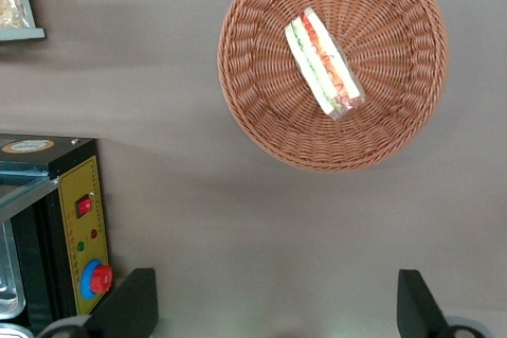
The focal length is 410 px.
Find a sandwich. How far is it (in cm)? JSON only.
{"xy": [324, 64], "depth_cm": 48.5}
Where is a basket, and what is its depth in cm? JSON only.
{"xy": [393, 112], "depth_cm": 57.7}
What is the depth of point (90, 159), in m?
0.610
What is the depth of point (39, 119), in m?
0.620
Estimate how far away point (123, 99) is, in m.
0.606
